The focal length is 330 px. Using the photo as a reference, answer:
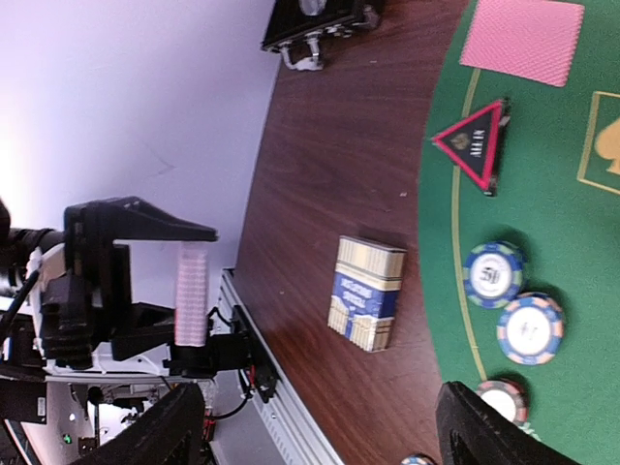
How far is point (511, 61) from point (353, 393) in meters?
0.32

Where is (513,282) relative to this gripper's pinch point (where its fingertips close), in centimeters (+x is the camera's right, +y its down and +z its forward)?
(11.2, -2.5, 7.1)

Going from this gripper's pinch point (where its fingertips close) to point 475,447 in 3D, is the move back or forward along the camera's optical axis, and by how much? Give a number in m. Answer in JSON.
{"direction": "back", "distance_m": 0.023}

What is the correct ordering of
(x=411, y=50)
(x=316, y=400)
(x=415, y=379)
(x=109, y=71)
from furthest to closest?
(x=109, y=71)
(x=316, y=400)
(x=411, y=50)
(x=415, y=379)

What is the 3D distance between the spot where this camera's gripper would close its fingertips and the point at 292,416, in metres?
0.37

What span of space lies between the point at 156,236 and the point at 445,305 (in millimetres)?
204

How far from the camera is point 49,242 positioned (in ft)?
0.58

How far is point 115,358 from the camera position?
18.6 cm

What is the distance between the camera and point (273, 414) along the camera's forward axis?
43.7cm

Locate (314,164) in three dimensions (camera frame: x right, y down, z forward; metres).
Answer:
(-0.001, -0.081, 0.400)

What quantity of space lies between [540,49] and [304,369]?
404 millimetres

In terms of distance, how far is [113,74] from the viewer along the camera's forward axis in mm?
451

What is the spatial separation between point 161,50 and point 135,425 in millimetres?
590

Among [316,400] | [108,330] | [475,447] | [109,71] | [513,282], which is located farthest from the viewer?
[109,71]

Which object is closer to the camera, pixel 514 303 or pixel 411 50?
pixel 514 303

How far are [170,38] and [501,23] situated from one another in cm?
52.1

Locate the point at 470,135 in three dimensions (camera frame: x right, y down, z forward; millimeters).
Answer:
(105, -64, 200)

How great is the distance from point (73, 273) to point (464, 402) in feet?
0.72

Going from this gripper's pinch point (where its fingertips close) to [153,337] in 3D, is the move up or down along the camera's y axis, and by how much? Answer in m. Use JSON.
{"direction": "down", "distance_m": 0.020}

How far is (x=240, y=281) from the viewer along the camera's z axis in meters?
0.60

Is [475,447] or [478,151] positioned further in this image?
[478,151]

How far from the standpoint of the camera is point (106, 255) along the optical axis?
18.4 cm

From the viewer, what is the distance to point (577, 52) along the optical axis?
13.5cm

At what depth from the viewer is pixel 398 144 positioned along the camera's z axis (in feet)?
0.91

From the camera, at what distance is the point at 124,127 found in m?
0.50

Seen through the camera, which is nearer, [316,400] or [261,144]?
[316,400]

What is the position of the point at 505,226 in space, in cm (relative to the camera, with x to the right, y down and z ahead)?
(12.1, -0.2, 18.6)
